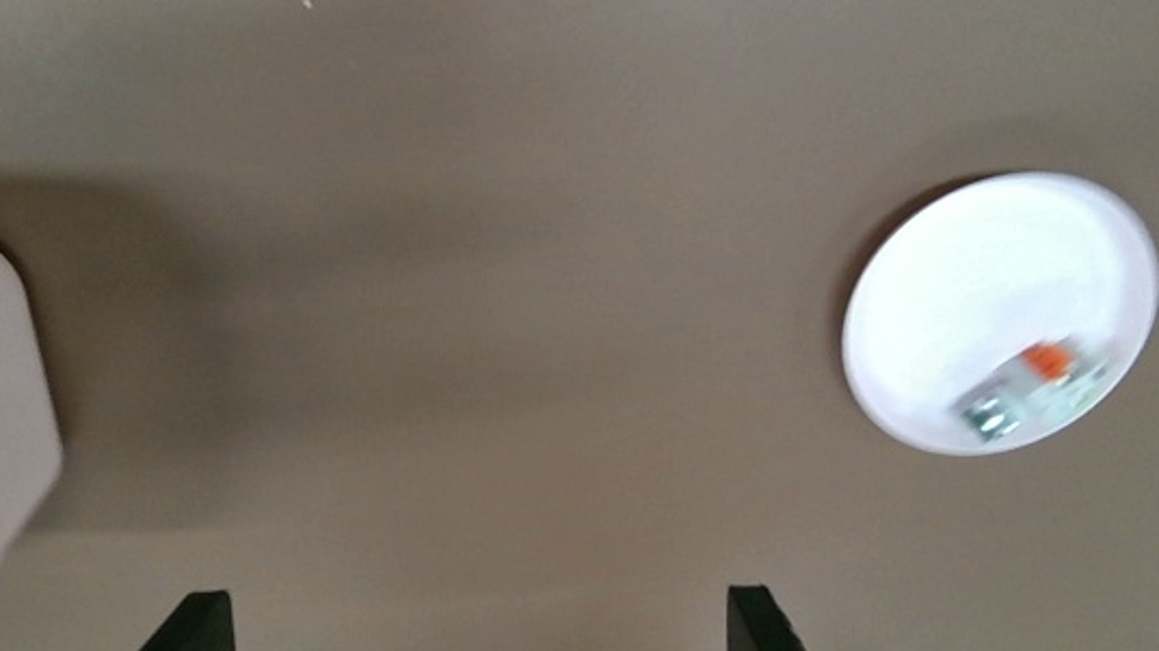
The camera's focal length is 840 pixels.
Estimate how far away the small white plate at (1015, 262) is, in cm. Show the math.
Physical size ≈ 19.3 cm
Opposite edges: (884, 430), (1116, 197)
Size in pixels = sqrt((1116 - 884)^2 + (430 - 197)^2) = 329 px
Depth = focal length * physical size / size in pixels = 840 * 19.3 / 329 = 49.3 cm
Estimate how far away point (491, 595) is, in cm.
61.5
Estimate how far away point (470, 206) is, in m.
0.500
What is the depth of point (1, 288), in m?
0.483
